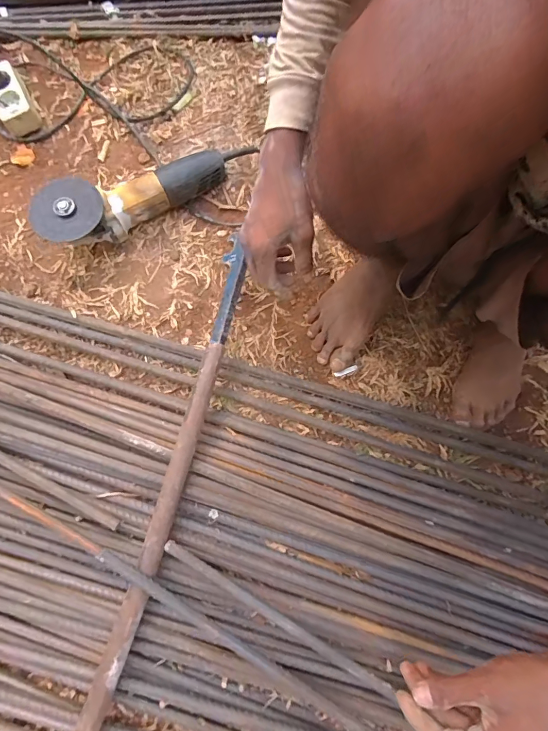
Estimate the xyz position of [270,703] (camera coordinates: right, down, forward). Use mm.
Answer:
(-4, 399, 476)

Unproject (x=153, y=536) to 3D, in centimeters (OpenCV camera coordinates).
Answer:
(-14.1, 20.0, 47.2)

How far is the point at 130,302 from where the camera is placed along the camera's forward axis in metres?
0.620

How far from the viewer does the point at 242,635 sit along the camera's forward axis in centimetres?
48.8

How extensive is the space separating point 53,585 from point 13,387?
0.852 ft

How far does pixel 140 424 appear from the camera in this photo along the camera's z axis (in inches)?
21.60

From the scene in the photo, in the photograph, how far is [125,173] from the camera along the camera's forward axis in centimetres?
68.5

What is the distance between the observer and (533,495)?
0.549 meters

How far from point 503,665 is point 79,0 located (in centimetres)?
110.4

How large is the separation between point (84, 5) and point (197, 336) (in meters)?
0.641

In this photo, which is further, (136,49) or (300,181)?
(136,49)

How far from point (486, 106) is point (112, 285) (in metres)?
0.580

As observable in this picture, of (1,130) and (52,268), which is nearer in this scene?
(52,268)

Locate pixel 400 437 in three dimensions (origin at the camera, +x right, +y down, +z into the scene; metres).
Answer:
(0.178, 0.101, 0.566)

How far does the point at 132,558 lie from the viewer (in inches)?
19.44

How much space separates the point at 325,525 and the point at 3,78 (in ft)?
2.846

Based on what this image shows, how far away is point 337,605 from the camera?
1.624ft

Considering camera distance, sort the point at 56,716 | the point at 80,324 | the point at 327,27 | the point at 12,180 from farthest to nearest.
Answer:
1. the point at 12,180
2. the point at 80,324
3. the point at 56,716
4. the point at 327,27

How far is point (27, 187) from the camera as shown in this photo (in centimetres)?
68.6

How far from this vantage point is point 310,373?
23.58 inches

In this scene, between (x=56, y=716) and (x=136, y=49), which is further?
(x=136, y=49)

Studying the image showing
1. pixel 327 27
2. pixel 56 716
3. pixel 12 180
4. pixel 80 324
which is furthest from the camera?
pixel 12 180

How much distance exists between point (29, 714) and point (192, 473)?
326 millimetres
